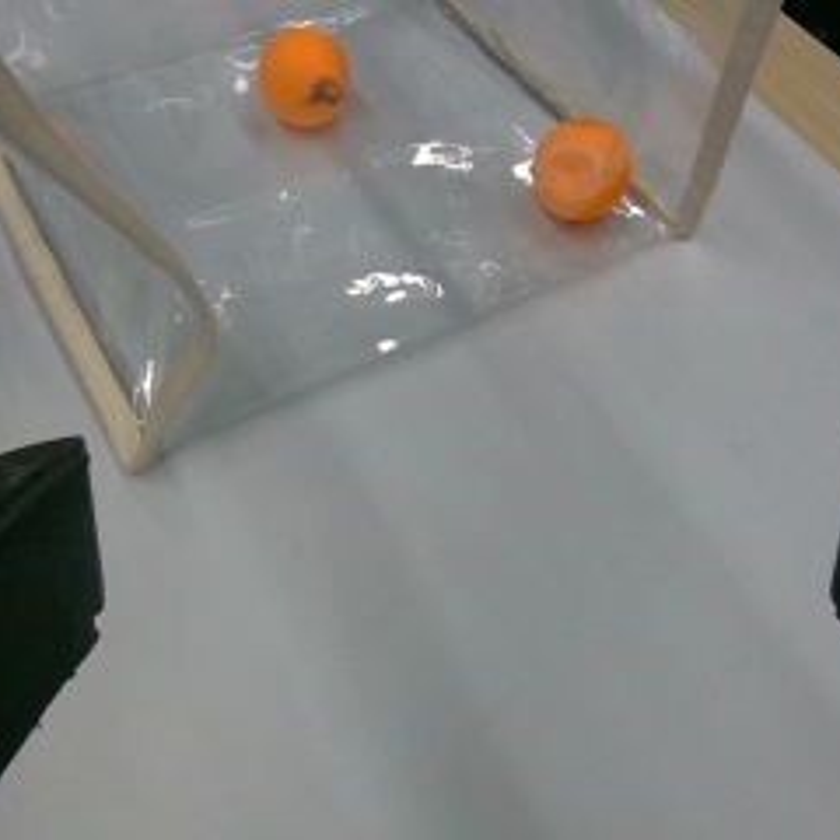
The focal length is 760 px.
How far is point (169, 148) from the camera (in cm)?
33.5
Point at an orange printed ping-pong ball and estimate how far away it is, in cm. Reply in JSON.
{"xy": [302, 64], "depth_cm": 32.6}
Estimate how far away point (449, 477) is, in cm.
26.2
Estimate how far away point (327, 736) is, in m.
0.219
